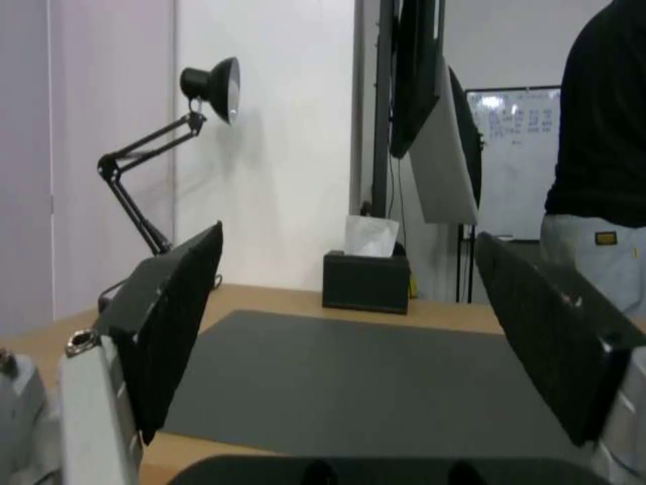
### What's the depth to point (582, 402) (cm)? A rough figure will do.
8

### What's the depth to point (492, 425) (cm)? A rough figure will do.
34

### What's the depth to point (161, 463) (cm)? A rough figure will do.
29

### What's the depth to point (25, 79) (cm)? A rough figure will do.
95

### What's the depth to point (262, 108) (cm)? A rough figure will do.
94

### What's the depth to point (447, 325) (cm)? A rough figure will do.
67

